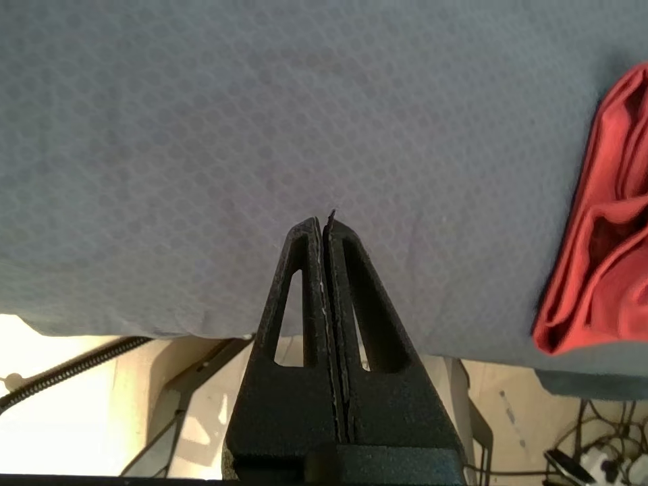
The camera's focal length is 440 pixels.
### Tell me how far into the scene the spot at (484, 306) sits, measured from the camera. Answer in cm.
Close to 28.6cm.

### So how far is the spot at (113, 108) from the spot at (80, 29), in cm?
That's roughly 3.1cm.

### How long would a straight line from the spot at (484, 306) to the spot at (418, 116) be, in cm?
It's about 13.0cm.

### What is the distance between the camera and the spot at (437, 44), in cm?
22.7cm, roughly.

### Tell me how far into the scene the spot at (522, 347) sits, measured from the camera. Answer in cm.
About 32.5cm from the camera.

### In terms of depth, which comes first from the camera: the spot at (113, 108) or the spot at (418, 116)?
The spot at (113, 108) is closer.

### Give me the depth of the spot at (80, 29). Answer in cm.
Around 16.3cm.

